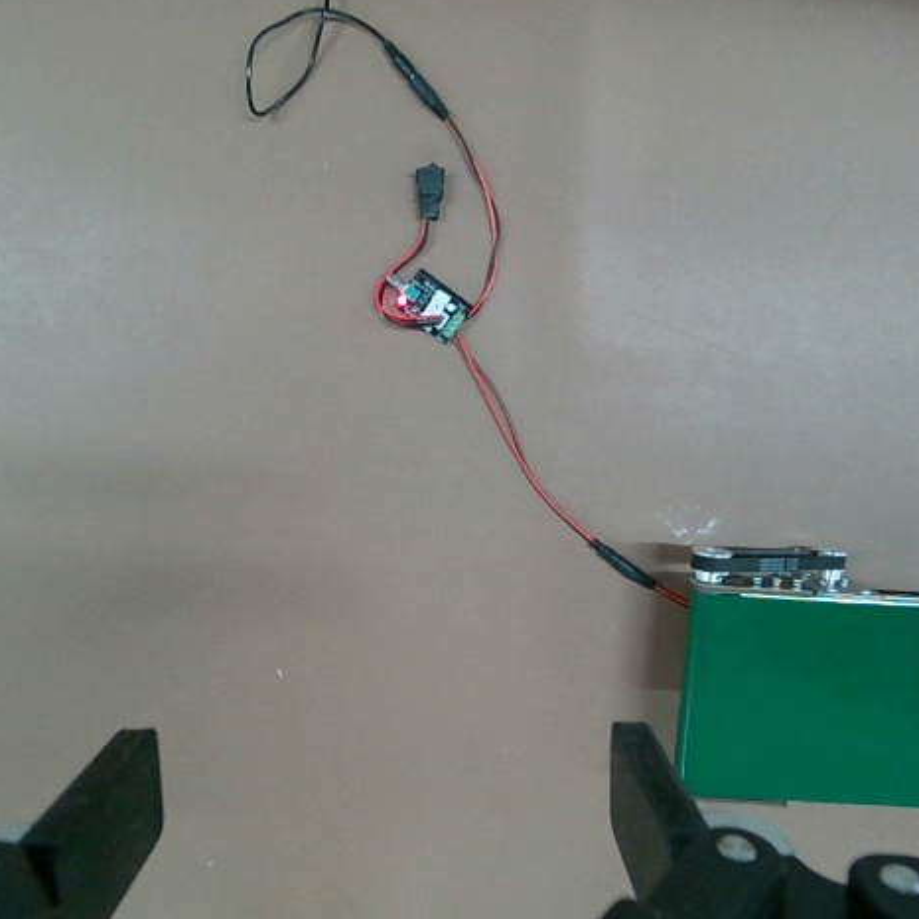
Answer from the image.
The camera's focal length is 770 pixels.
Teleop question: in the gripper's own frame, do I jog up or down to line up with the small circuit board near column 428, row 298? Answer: up
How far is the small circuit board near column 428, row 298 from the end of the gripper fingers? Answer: 438 millimetres
